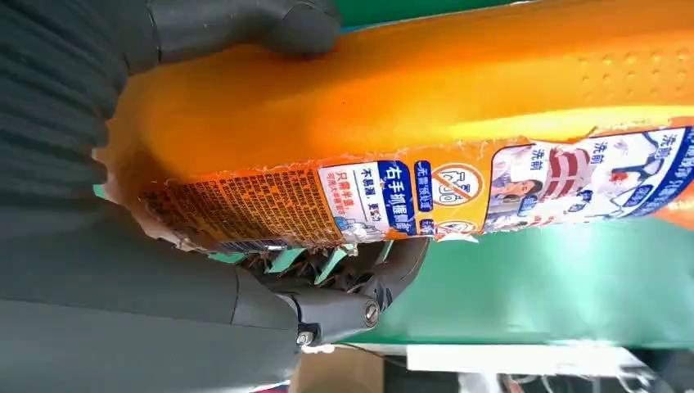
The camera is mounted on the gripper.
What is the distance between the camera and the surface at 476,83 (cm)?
10.7
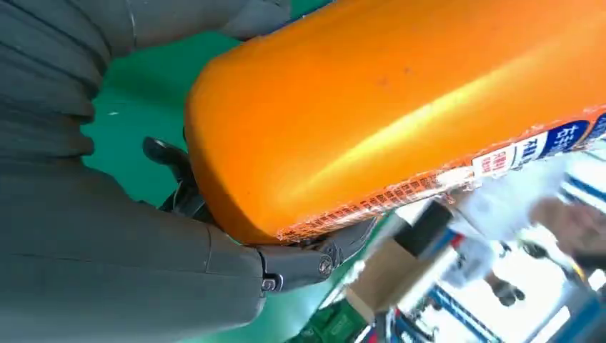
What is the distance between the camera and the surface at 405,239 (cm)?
104.3
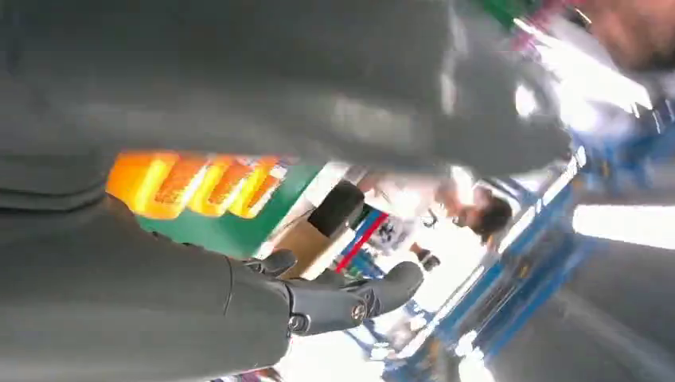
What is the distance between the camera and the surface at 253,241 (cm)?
87.8
